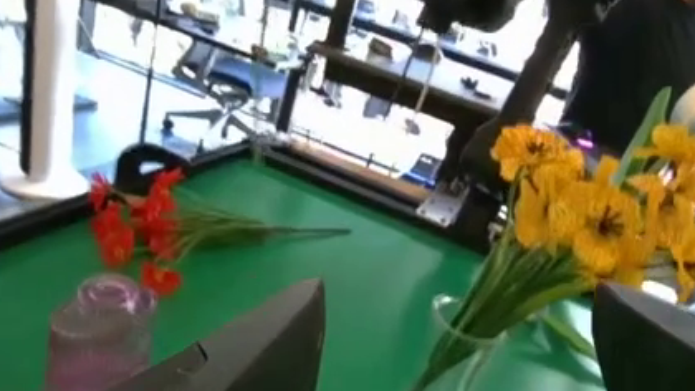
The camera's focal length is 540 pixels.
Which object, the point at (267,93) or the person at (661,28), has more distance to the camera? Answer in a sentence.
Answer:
The farther one is the point at (267,93).
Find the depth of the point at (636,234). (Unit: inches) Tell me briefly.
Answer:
7.3 in from the camera.
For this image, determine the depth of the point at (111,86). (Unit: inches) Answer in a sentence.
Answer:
The point at (111,86) sits about 143.0 in away.
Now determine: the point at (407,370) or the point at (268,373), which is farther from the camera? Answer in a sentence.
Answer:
It's the point at (407,370).
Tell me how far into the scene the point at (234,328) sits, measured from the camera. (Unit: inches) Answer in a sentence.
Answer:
It's 3.3 in away.
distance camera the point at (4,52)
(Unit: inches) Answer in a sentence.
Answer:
I'd estimate 138.4 in.
